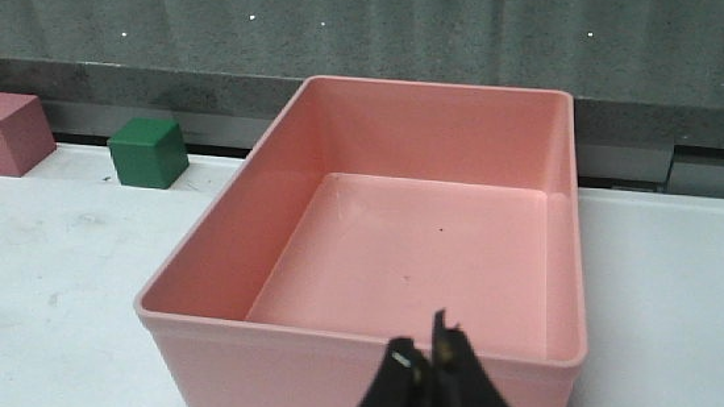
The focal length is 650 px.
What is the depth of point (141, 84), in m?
0.64
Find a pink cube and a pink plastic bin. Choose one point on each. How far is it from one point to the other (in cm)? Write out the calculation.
Pink cube: pixel (28, 142), depth ≈ 65.0 cm
Pink plastic bin: pixel (387, 203), depth ≈ 59.9 cm
Gap across the image ≈ 36.4 cm
Depth gap = 65.0 - 59.9 = 5.1 cm
Distance = sqrt(gap across the image^2 + depth gap^2) = sqrt(36.4^2 + 5.1^2) = 36.8 cm
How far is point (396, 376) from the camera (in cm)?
9.6
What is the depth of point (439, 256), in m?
0.54
